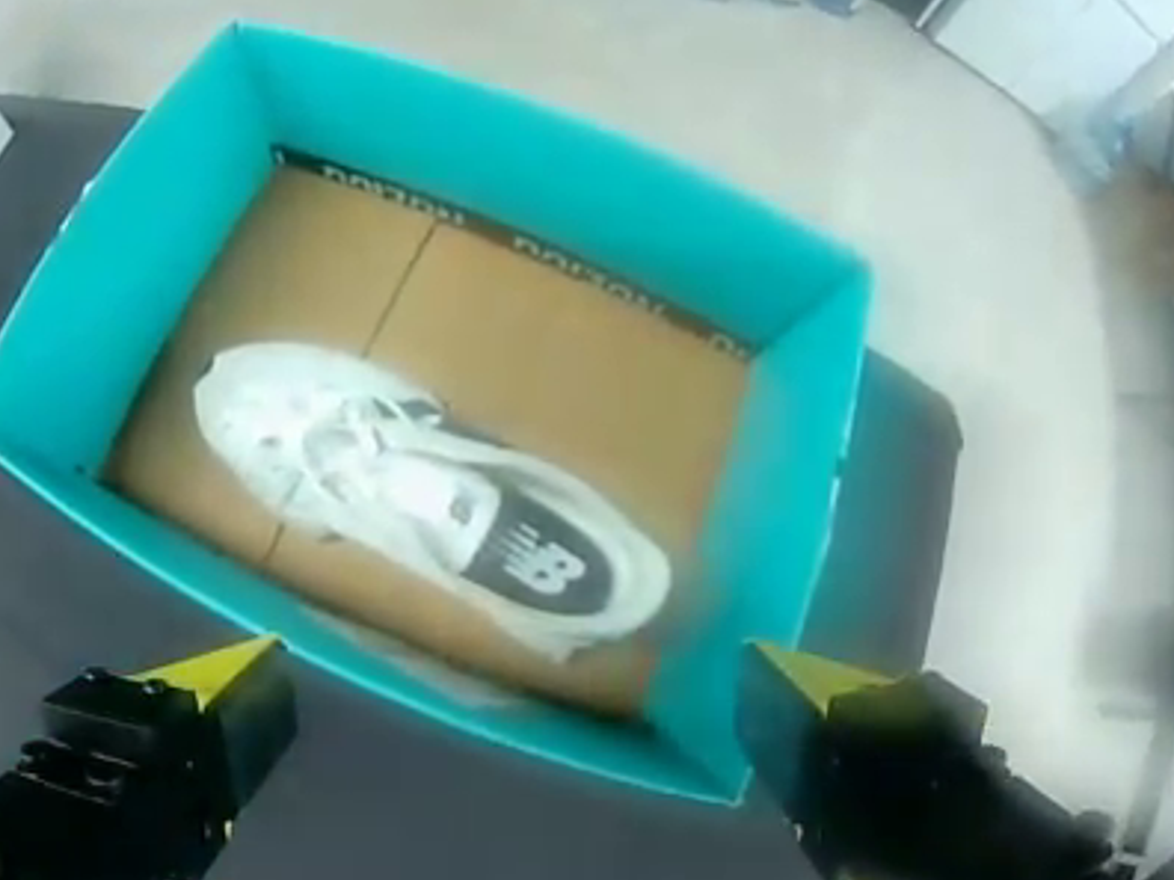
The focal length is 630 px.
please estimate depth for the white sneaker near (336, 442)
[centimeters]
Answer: 30.9 centimeters.
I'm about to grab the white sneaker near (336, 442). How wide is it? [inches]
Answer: 2.8 inches.
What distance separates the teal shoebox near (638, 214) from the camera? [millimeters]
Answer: 348 millimeters.
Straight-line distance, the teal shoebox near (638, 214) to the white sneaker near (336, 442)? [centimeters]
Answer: 21.2 centimeters.
